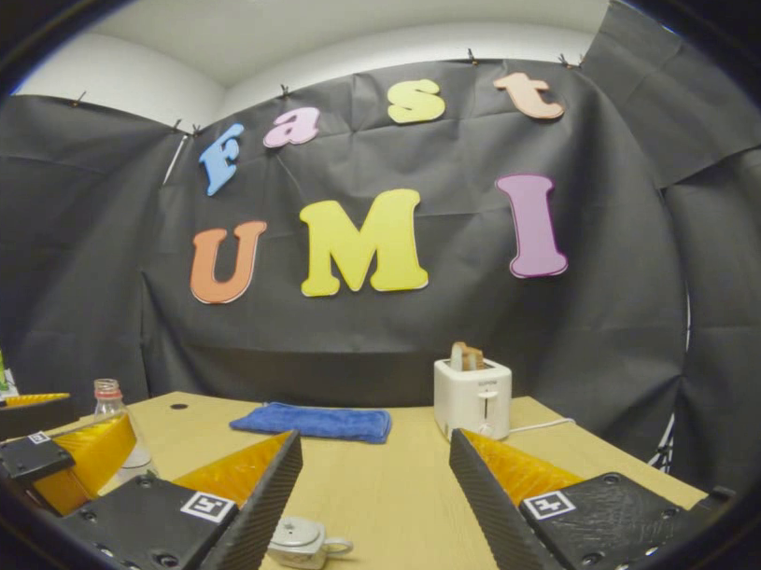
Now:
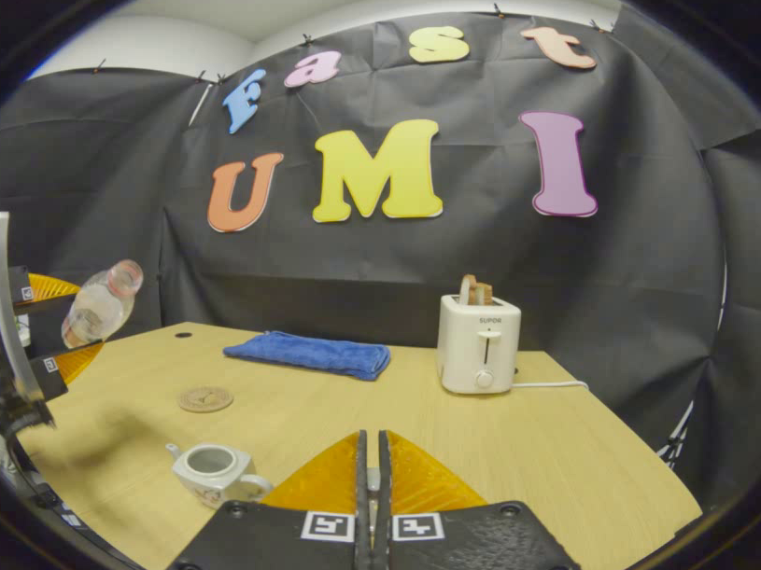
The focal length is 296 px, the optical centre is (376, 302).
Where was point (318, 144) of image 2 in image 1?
[303, 214]
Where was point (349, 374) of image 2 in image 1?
[360, 440]
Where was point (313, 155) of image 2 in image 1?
[297, 225]
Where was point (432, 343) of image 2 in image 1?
[428, 403]
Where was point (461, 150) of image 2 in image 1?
[442, 219]
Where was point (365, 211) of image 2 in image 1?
[354, 285]
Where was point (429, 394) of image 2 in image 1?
[436, 449]
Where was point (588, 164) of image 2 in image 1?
[558, 223]
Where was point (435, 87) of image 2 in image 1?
[414, 151]
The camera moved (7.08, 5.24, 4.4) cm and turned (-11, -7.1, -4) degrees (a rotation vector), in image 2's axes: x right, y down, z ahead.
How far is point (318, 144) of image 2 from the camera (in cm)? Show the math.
Same point in image 1: (303, 214)
Lens distortion: too large to triangulate
Depth ≈ 73.6 cm
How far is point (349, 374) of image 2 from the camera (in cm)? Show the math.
Same point in image 1: (360, 440)
Lens distortion: too large to triangulate
Depth ≈ 54.0 cm
